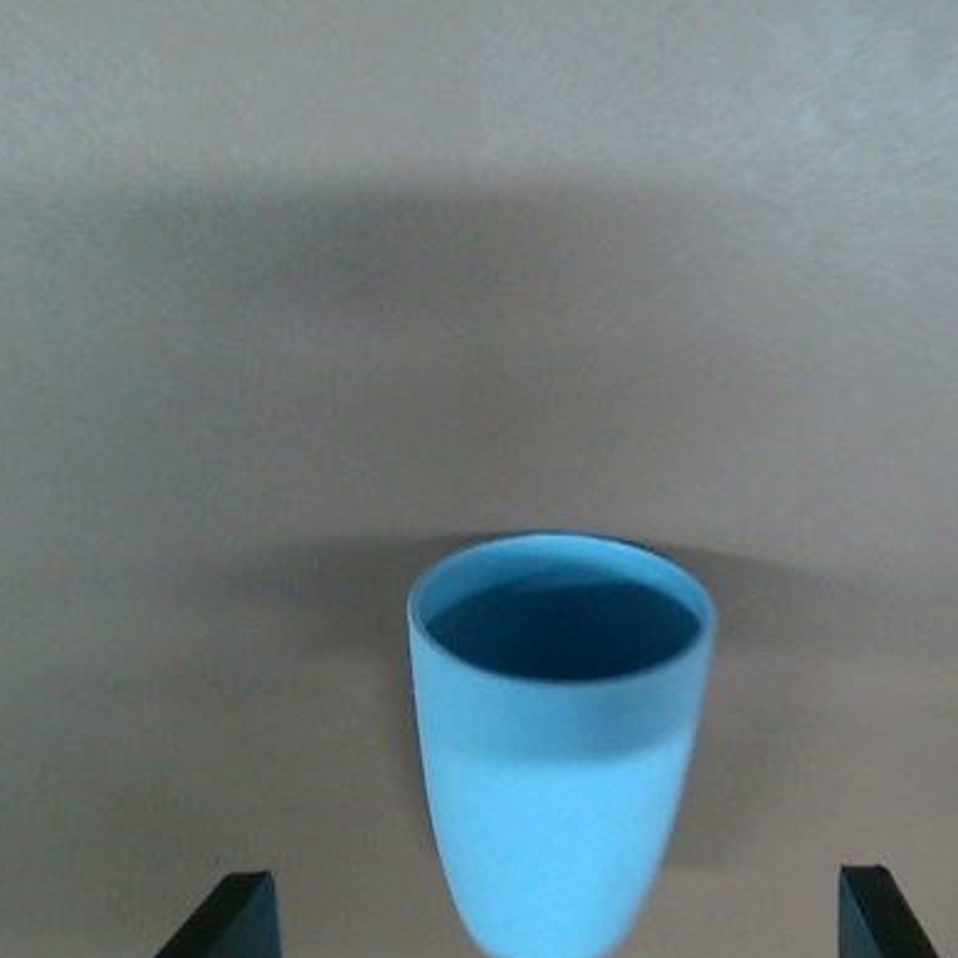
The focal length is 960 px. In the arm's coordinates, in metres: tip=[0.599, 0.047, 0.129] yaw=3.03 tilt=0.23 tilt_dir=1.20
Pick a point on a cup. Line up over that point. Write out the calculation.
Cup: pixel (559, 645)
Spot straight below the gripper: (590, 704)
Gap right in the image ≈ -0.014 m
Gap up in the image ≈ -0.012 m (as if seen from straight overhead; perspective puts the point's pixel above the landing spot)
Image right, in the arm's axes = (cos(yaw), sin(yaw)) = (cos(3.03), sin(3.03)) = (-0.994, 0.111)
Image up, in the arm's axes = (-sin(yaw), cos(yaw)) = (-0.111, -0.994)
Move = gap right × image right + gap up × image up = -0.014 × (-0.994, 0.111) + (-0.012) × (-0.111, -0.994) = (0.015, 0.010) m
Target = tip + move = (0.599, 0.047) + (0.015, 0.010) = (0.614, 0.057) m
Length of the move = √(0.015² + 0.010²) = 0.018 m
Lined up before the move (within 0.02 m)? 0.018 < 0.02, so yes
